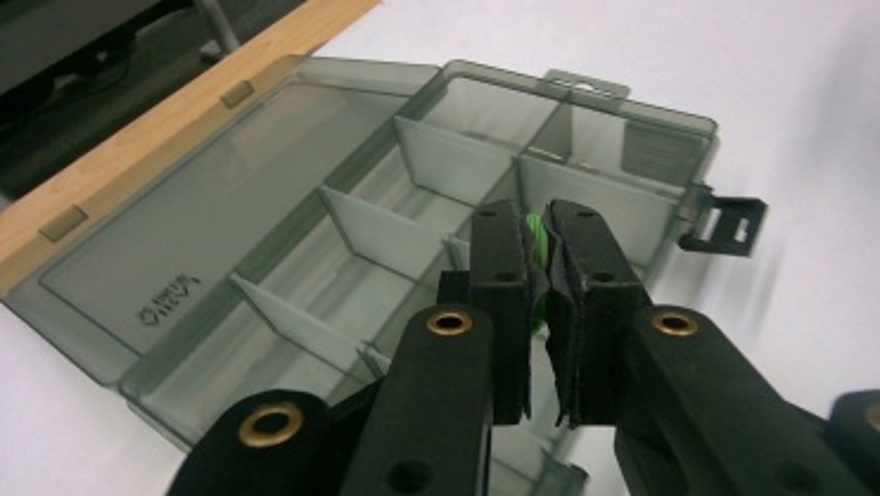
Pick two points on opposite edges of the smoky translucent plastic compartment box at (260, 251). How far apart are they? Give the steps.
Real size ≈ 27.2 cm
Endpoints: (47, 337), (633, 103)
Apparent size = √((633 − 47)² + (337 − 103)²) = 631 px
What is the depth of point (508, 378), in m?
0.082
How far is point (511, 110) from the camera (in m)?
0.249
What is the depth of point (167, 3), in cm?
170.2
